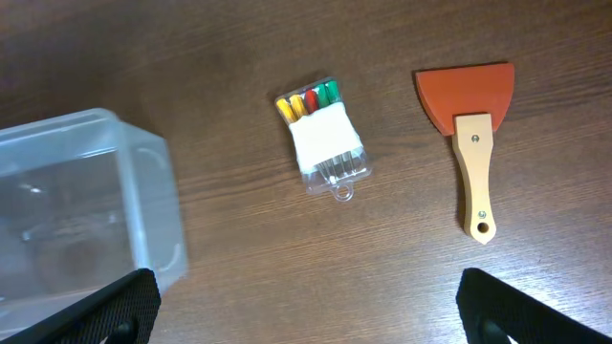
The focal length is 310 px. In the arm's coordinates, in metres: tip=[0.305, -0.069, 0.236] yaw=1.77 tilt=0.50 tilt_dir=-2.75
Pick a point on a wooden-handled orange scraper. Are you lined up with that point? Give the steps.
Wooden-handled orange scraper: at (469, 124)
Going straight down, the gripper lands at: (328, 216)
Gap right in the image ≈ 0.144 m
Gap up in the image ≈ 0.095 m
Image right, in the arm's axes = (cos(yaw), sin(yaw)) = (cos(1.77), sin(1.77)) = (-0.198, 0.980)
Image up, in the arm's axes = (-sin(yaw), cos(yaw)) = (-0.980, -0.198)
Move = gap right * image right + gap up * image up = 0.144 * (-0.198, 0.980) + 0.095 * (-0.980, -0.198) = (-0.122, 0.122) m
Target = tip + move = (0.305, -0.069) + (-0.122, 0.122) = (0.183, 0.053) m
Distance to move = sqrt((-0.122)^2 + 0.122^2) = 0.173 m
Lined up (within 0.02 m)? 0.173 >= 0.02, so no
